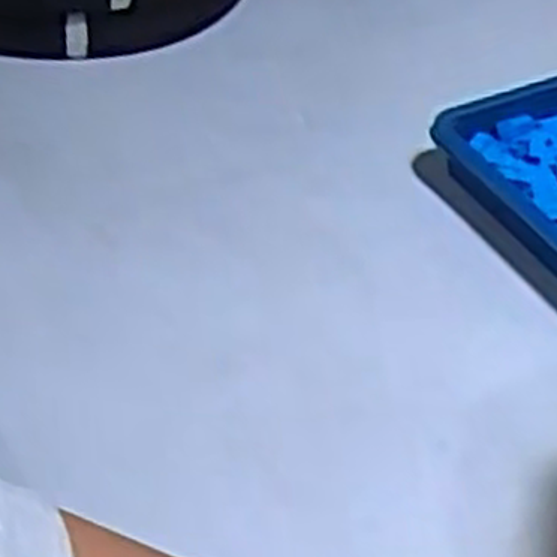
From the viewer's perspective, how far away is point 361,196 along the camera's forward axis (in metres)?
0.72

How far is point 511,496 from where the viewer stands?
1.840 feet

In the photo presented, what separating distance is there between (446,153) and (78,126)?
0.758ft

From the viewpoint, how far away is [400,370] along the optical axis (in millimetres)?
621

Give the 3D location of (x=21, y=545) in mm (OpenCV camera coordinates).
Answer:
(-65, 67, 299)

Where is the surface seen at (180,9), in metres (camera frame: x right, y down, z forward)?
(-0.066, -0.181, 0.800)

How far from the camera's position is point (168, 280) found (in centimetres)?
64.9

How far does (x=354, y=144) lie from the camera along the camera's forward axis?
753 millimetres

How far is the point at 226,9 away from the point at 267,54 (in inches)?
1.66

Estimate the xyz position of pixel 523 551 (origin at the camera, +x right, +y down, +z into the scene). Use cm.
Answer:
(11.0, 12.3, 53.2)

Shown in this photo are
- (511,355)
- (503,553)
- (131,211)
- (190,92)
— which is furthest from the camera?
(190,92)

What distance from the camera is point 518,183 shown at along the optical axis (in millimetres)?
698

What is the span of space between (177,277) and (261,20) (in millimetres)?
268

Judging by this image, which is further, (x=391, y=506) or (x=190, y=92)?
(x=190, y=92)

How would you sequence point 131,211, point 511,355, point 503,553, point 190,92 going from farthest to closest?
1. point 190,92
2. point 131,211
3. point 511,355
4. point 503,553

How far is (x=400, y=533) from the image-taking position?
555 millimetres

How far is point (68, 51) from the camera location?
2.582 feet

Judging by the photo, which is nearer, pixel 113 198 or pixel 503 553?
pixel 503 553

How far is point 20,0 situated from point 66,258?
0.682 feet

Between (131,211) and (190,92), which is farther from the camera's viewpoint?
(190,92)

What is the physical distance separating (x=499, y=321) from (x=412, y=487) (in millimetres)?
119

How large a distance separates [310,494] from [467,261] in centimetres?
18.6

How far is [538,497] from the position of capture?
0.56 metres
